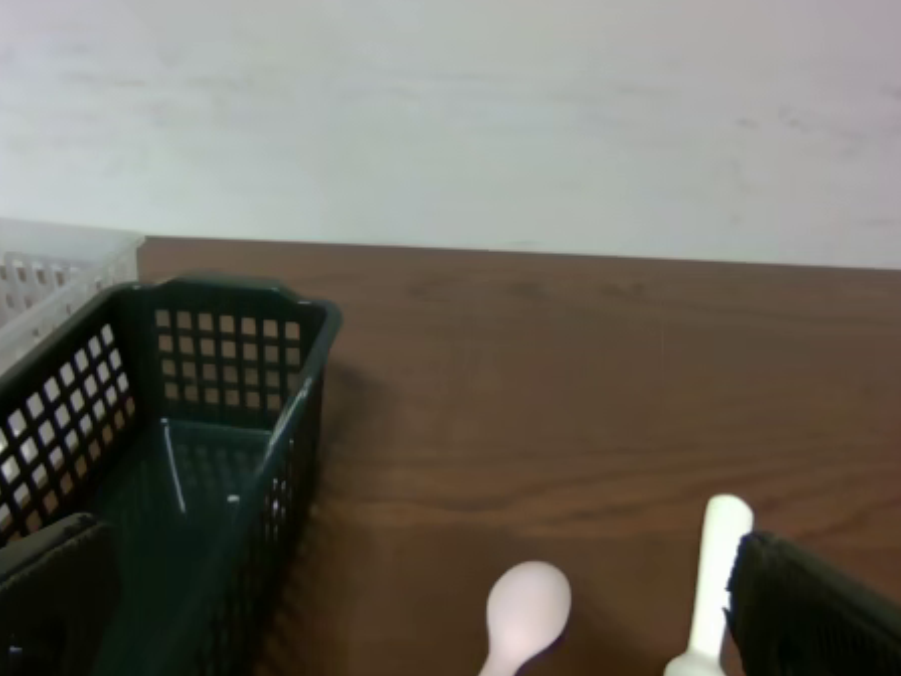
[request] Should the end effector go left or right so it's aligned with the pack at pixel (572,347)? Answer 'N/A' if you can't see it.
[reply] N/A
[request] How far should I advance the hand so its fingertips are level with the dark basket at pixel (214,409)? (in millimetres)
Answer 'N/A' if you can't see it.
[reply] around 247 millimetres
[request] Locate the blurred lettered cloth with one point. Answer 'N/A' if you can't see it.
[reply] N/A
